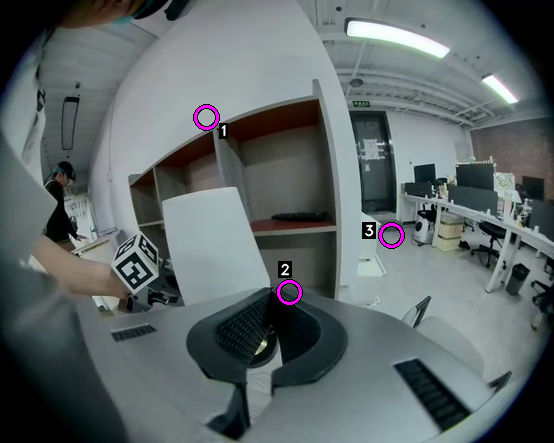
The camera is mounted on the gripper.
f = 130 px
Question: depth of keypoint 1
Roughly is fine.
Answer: Approximately 15 inches.

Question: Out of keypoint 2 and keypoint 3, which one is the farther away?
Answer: Keypoint 3.

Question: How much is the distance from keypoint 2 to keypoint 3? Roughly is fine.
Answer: Approximately 124 inches.

